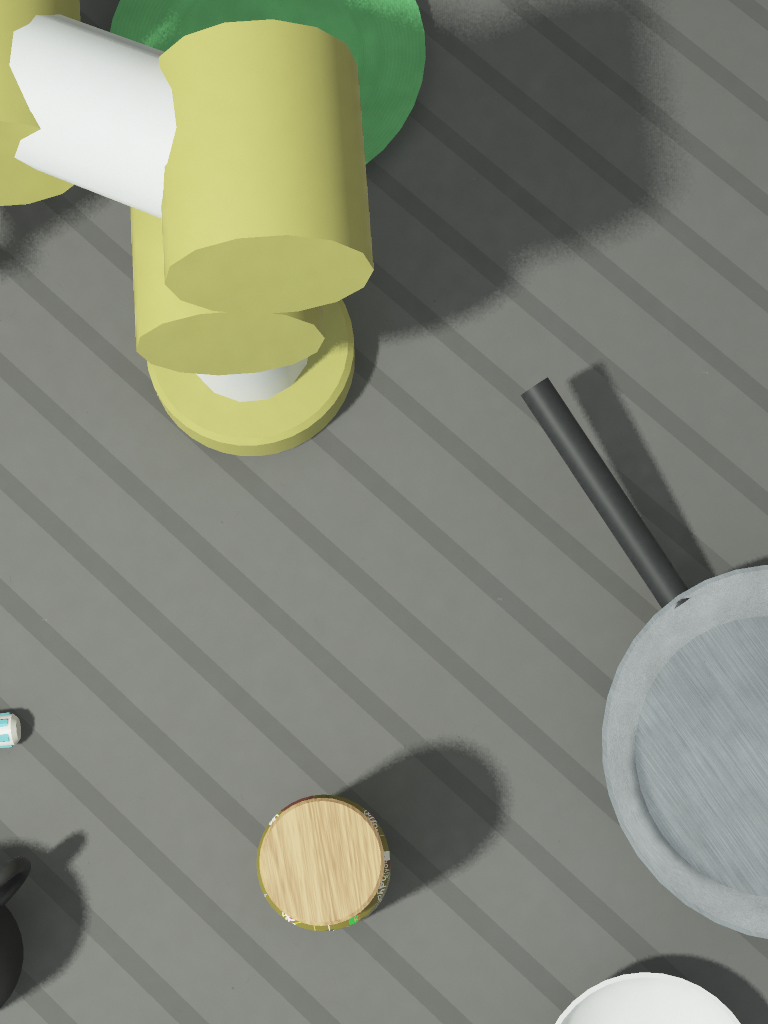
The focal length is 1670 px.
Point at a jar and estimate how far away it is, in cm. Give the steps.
Location: (323, 863)
Edge pixels: (323, 795), (323, 930)
Apparent size = 930 - 795 = 135 px
Real size ≈ 7.6 cm
Depth = focal length × real size / apparent size = 1670 × 7.6 / 135 = 94.0 cm
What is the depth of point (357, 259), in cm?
85.9
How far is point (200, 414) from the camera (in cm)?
113.2
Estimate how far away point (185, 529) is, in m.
1.150
